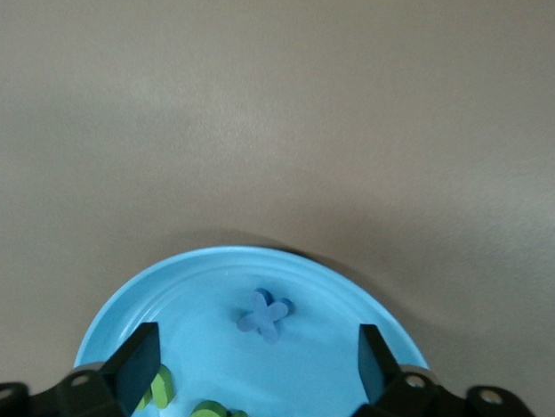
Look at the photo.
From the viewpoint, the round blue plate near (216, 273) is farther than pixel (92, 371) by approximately 0.079 m.
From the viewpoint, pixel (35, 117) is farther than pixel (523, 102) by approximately 0.039 m.
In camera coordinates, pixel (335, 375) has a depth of 0.189 m.
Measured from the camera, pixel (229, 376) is 0.199 m away.
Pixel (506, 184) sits 0.175 m from the camera.
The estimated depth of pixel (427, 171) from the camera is 0.180 m.
